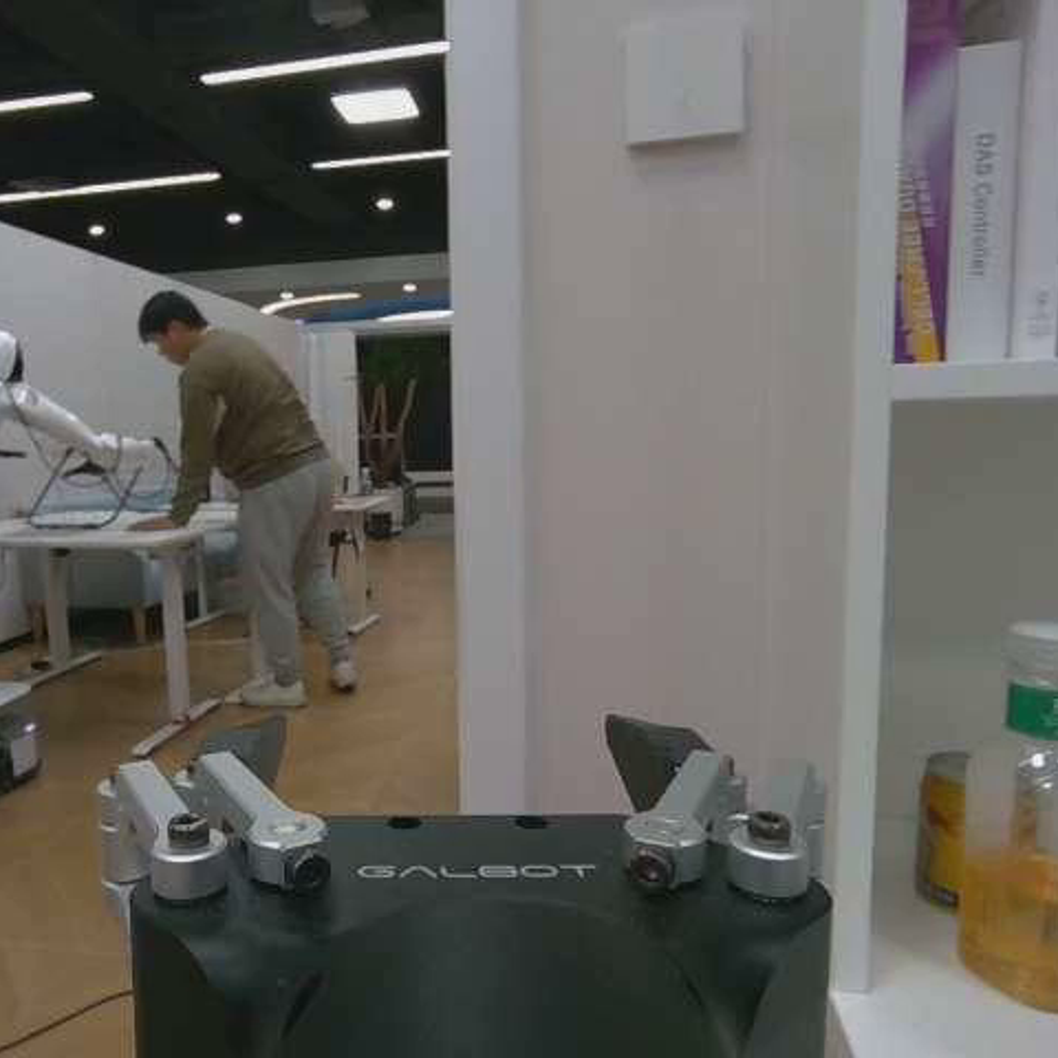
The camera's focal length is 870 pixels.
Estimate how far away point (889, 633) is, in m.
0.671
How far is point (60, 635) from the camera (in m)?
3.731
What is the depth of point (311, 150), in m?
6.894
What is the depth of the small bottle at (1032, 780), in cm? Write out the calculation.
Actual span ~ 20.8 cm
Edges: (1032, 622), (1032, 1006)
Span in the image = 1006 - 622 = 384 px
Distance from the camera = focal length * actual span / span in the image = 870 * 20.8 / 384 = 47.1 cm
